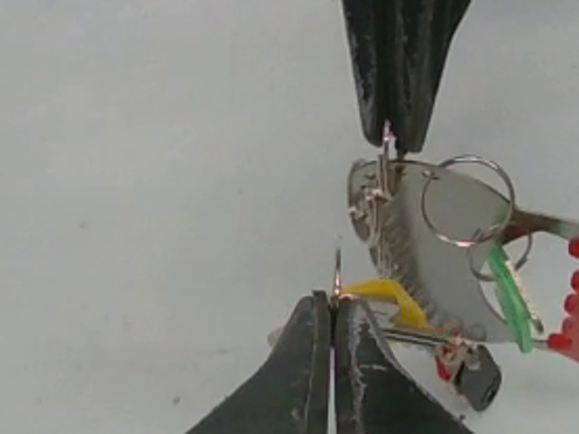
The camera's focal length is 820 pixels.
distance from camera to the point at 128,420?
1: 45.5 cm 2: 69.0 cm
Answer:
1: 45.5 cm
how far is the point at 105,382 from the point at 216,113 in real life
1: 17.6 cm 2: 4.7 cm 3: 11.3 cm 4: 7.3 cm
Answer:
1: 17.6 cm
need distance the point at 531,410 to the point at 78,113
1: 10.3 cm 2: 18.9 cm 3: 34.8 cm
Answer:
3: 34.8 cm
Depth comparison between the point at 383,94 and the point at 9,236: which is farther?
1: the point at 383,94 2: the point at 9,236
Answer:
2: the point at 9,236
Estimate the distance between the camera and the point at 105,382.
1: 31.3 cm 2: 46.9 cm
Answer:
2: 46.9 cm
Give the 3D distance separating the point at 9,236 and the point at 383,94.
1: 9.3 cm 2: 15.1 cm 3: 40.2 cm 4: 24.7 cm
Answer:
3: 40.2 cm
